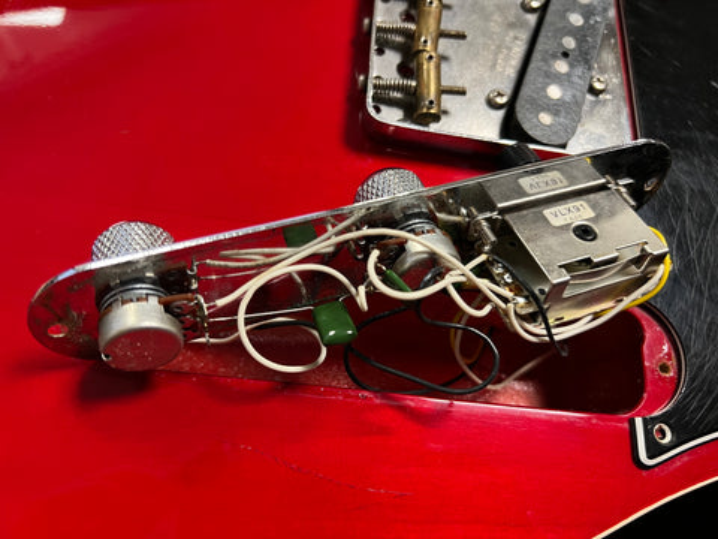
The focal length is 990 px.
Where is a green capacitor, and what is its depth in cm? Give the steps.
Location: (334, 324)
Endpoints: (320, 306), (349, 342)
Size in the image = √((349 - 320)² + (342 - 306)²) = 46 px
Actual size ≈ 1.1 cm
Distance = focal length × actual size / size in the image = 990 × 1.1 / 46 = 23.7 cm
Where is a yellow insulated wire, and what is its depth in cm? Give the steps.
Location: (663, 277)
Endpoints: (639, 304), (667, 243)
Size in the image = √((667 - 639)² + (304 - 243)²) = 67 px
Actual size ≈ 1.7 cm
Distance = focal length × actual size / size in the image = 990 × 1.7 / 67 = 25.1 cm
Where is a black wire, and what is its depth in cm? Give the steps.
Location: (409, 375)
Endpoints: (344, 351), (498, 366)
Size in the image = √((498 - 344)² + (366 - 351)²) = 155 px
Actual size ≈ 4.0 cm
Distance = focal length × actual size / size in the image = 990 × 4.0 / 155 = 25.5 cm
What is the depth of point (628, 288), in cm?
25.5
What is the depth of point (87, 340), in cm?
24.3
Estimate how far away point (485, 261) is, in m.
0.250
